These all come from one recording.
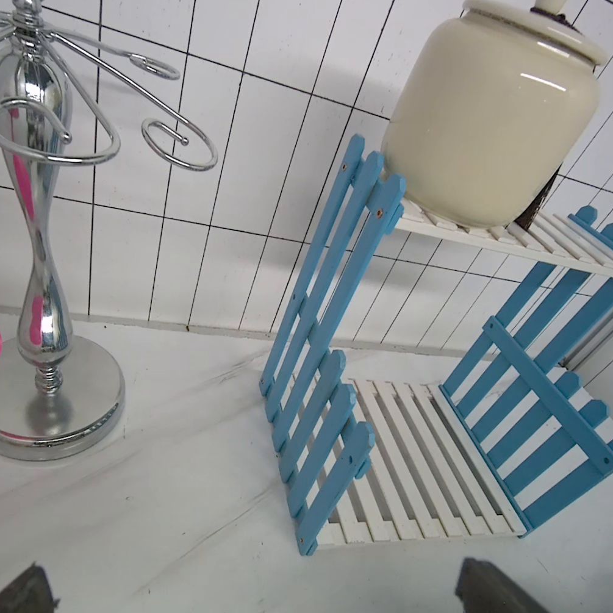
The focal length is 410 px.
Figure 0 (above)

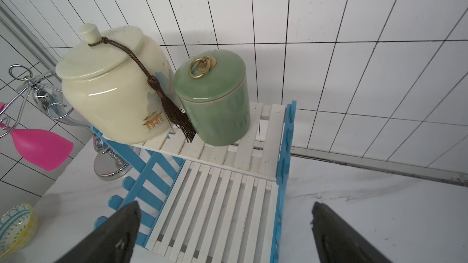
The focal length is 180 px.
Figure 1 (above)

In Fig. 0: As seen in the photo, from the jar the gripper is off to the left.
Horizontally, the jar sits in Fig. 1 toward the left.
